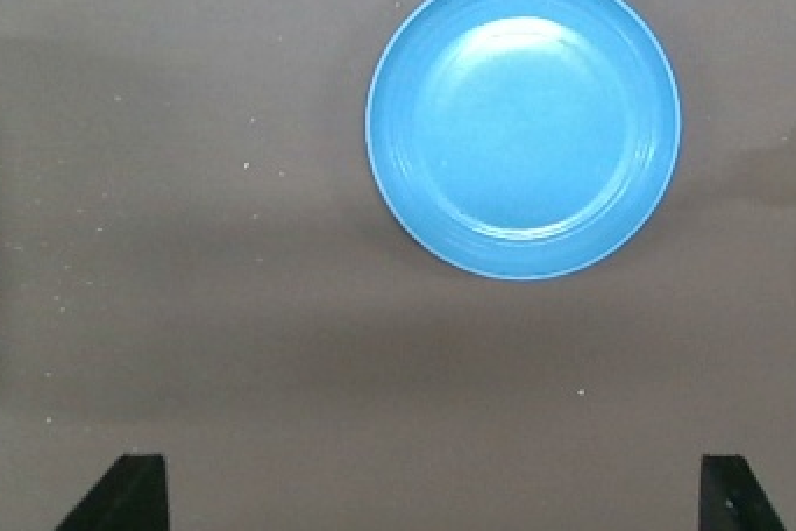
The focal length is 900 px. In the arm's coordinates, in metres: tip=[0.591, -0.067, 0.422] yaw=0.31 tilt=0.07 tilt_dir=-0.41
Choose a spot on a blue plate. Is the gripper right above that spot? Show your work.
Blue plate: pixel (524, 91)
Going straight down, the gripper lands at: (446, 142)
Offset right in the image ≈ 0.052 m
Offset up in the image ≈ 0.031 m
Image right, in the arm's axes = (cos(yaw), sin(yaw)) = (cos(0.31), sin(0.31)) = (0.952, 0.305)
Image up, in the arm's axes = (-sin(yaw), cos(yaw)) = (-0.305, 0.952)
Move = offset right × image right + offset up × image up = 0.052 × (0.952, 0.305) + 0.031 × (-0.305, 0.952) = (0.040, 0.045) m
New position = tip + move = (0.591, -0.067) + (0.040, 0.045) = (0.631, -0.022) m
Length of the move = √(0.040² + 0.045²) = 0.060 m
Lined up (within 0.02 m)? 0.060 ≥ 0.02, so no
